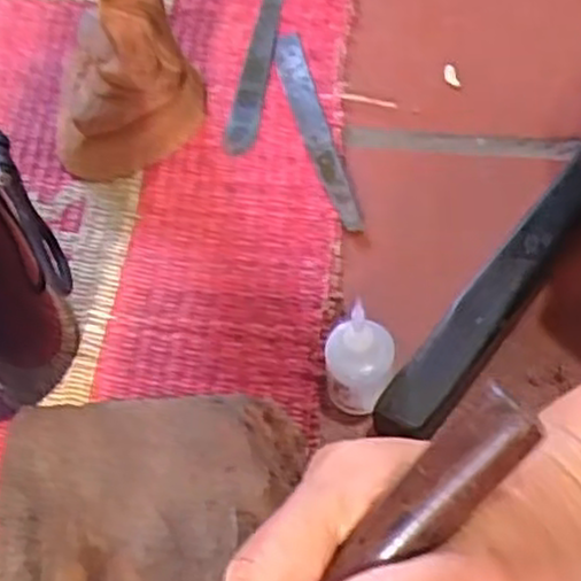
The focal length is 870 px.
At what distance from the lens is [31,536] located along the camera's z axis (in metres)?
0.366

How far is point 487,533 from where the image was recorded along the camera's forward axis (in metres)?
0.222

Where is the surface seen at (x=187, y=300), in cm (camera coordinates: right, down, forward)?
(-6.2, 0.6, 52.2)

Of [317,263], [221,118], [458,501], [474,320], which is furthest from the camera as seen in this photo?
[221,118]

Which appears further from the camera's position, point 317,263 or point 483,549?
point 317,263

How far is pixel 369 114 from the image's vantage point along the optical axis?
0.580m

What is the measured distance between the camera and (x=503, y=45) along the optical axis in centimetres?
61.6

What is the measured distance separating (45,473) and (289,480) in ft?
0.348

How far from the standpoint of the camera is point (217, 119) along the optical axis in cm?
59.0

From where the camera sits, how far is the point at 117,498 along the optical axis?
37.1 centimetres

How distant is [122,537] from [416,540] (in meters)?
0.183

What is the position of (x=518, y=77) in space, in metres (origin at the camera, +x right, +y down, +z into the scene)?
(0.159, -0.148, 0.608)

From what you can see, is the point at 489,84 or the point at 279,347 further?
the point at 489,84

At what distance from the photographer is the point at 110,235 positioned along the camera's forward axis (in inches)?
21.55

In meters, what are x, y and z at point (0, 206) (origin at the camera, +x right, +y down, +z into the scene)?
(-0.136, -0.040, 0.409)

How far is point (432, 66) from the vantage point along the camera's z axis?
1.961 ft

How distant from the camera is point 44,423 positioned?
391mm

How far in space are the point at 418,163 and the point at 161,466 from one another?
0.955ft

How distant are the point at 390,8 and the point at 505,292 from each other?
25.9 centimetres

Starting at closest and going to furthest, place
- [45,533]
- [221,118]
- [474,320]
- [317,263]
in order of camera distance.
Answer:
[45,533], [474,320], [317,263], [221,118]

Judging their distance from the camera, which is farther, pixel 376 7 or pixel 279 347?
pixel 376 7

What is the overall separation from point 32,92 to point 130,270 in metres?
0.168

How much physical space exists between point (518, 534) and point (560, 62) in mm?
471
